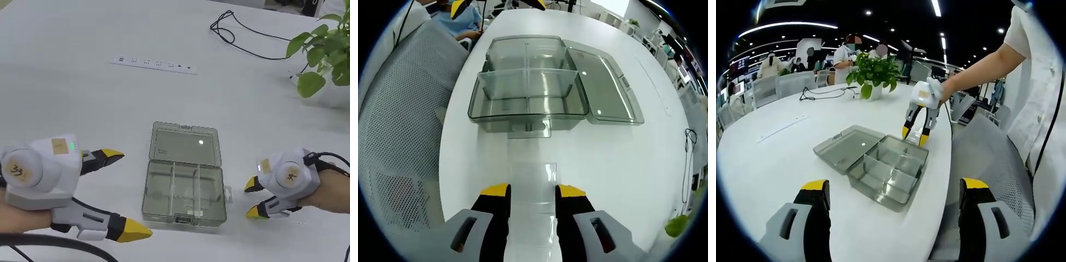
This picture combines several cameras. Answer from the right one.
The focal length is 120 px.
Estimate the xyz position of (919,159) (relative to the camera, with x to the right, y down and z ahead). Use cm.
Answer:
(6.6, 7.4, 28.0)

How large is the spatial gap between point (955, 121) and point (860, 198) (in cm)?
125.5

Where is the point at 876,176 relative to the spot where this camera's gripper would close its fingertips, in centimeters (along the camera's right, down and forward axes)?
(-4.0, 4.1, 11.8)

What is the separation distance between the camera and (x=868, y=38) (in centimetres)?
364.5

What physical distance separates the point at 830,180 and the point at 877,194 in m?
0.12

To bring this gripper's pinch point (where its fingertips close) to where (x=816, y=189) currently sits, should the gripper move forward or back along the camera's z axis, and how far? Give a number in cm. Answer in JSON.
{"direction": "back", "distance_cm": 4.6}

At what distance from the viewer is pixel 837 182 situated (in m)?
0.20

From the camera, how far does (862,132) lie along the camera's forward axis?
1.102 feet

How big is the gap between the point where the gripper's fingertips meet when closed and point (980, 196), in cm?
8.6

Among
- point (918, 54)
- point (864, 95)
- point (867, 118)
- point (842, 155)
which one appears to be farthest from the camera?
point (918, 54)

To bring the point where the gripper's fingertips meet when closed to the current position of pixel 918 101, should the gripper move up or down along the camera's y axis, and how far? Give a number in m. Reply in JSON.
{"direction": "up", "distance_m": 0.128}

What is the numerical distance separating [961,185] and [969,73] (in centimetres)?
33.0

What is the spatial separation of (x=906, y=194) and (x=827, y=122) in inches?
14.92

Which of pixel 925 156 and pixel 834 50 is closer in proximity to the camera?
pixel 925 156

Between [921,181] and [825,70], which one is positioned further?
[825,70]

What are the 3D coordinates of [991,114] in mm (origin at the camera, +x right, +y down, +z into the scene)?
(2088, -345, 1768)

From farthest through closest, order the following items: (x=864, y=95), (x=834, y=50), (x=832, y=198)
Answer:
(x=834, y=50), (x=864, y=95), (x=832, y=198)

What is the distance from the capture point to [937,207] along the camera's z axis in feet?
0.59

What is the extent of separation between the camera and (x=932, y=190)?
0.724 ft

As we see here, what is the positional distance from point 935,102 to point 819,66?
3993 mm

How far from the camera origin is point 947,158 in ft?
1.06

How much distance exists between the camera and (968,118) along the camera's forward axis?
8.631 ft

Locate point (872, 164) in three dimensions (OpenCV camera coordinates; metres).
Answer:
(-0.043, 0.069, 0.224)

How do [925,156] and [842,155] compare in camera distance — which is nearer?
[842,155]

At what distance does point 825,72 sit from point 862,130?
9.547 feet

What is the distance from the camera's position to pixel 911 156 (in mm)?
293

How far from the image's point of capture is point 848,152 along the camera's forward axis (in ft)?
0.82
